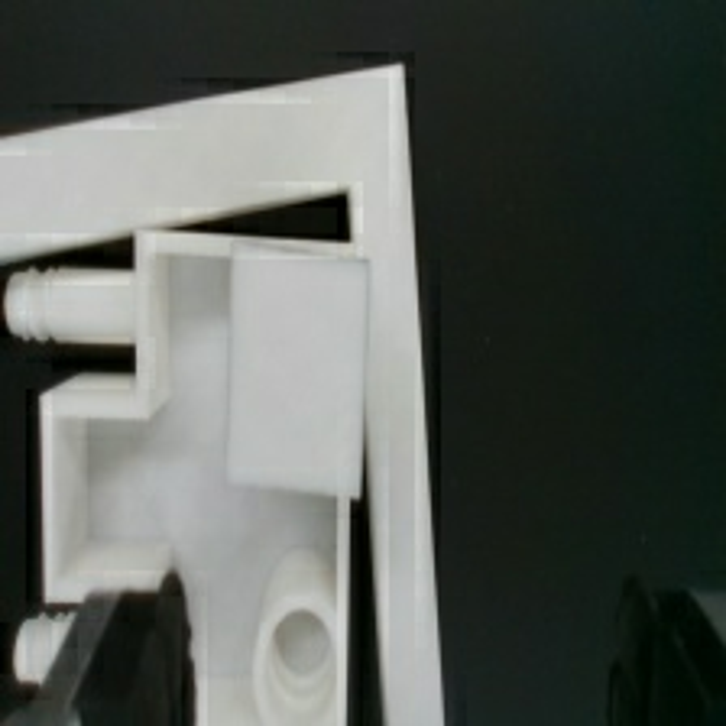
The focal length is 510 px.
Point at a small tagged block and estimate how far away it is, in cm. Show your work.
Location: (299, 348)
Opposite edges: (231, 370), (364, 374)
Apparent size = sqrt((364 - 231)^2 + (374 - 370)^2) = 133 px
Real size: about 2.9 cm
Distance from the camera = focal length * real size / apparent size = 510 * 2.9 / 133 = 11.1 cm
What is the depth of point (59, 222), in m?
0.164
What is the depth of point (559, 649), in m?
0.219
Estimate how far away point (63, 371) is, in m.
0.191
